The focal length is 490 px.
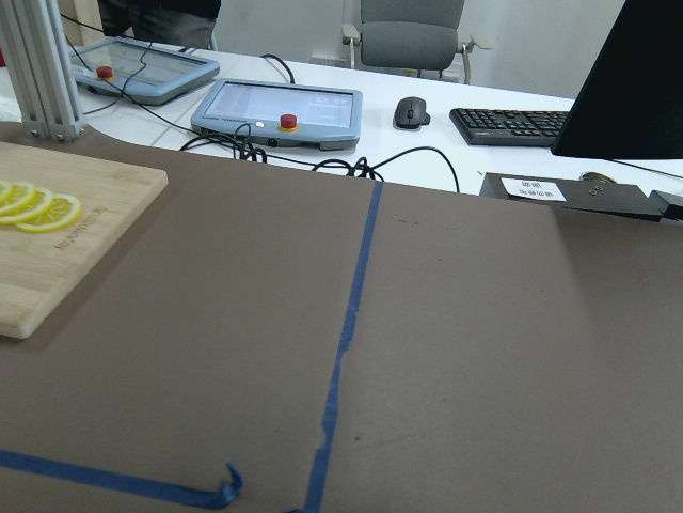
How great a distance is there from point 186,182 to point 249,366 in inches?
10.65

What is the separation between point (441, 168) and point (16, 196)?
2.026ft

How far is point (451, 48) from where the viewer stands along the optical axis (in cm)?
205.4

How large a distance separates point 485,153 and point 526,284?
1.597 ft

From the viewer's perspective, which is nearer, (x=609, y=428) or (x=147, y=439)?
(x=147, y=439)

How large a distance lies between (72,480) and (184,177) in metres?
0.349

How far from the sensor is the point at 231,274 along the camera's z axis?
449 mm

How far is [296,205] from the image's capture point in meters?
0.541

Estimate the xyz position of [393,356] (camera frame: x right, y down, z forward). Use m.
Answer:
(0.040, 0.081, 0.393)

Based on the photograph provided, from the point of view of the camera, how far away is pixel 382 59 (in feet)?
6.720

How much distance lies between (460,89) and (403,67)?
1.030 m

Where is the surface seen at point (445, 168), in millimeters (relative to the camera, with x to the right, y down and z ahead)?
(177, -149, 849)

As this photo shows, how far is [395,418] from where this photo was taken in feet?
1.145

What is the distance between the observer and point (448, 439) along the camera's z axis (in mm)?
340

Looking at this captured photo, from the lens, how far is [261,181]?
573 millimetres

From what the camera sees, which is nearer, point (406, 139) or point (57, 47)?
point (57, 47)

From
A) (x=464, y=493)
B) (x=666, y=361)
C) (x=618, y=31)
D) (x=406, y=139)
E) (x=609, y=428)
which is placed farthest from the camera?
(x=406, y=139)

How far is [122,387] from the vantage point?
0.349 meters

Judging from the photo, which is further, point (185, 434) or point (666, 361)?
point (666, 361)

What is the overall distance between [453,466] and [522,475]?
4.6 cm

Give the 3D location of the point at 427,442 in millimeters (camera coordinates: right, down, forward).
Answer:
(58, 128, 337)

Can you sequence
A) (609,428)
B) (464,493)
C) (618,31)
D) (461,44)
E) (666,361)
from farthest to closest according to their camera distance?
(461,44) > (618,31) > (666,361) > (609,428) > (464,493)

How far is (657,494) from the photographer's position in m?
0.322
